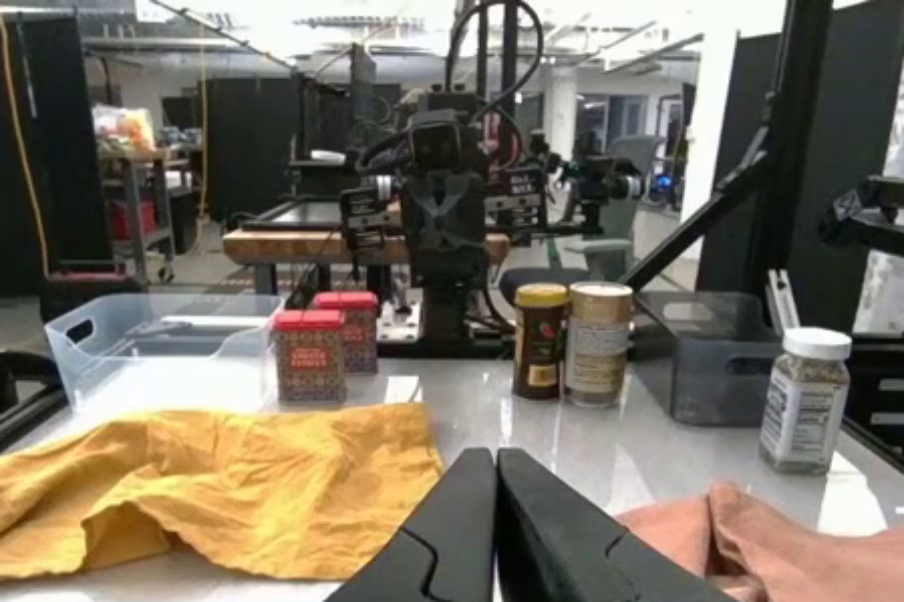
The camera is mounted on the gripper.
The length of the white-lidded jar @ (808, 389) is about 11 cm.
The lid @ (818, 343) appears at a camera distance of 47 cm.
